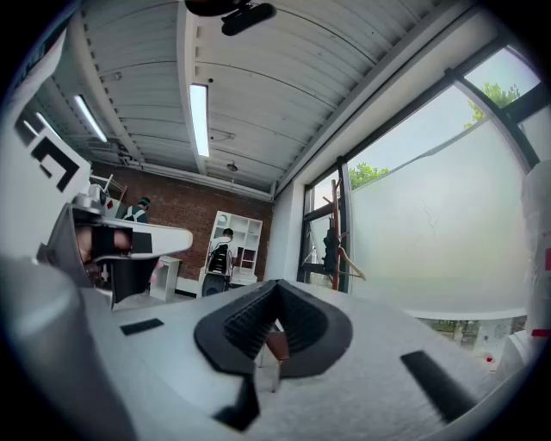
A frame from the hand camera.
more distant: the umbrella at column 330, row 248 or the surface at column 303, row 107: the surface at column 303, row 107
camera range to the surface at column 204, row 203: 2.65 m
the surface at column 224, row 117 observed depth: 1.47 m
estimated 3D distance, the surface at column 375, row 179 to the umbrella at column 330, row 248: 0.99 m
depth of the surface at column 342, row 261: 1.21 m
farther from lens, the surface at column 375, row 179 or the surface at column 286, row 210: the surface at column 286, row 210
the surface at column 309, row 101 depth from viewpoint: 1.17 m
